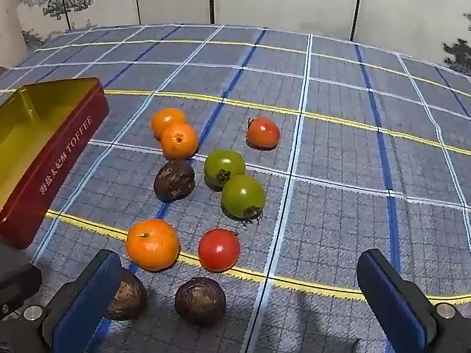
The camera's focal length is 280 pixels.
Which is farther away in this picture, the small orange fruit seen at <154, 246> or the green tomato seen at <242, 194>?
the green tomato
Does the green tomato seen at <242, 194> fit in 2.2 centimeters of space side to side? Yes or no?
no
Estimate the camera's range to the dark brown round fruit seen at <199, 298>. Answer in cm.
17.1 centimeters
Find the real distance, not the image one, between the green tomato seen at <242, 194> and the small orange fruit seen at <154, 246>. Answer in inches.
3.1 inches
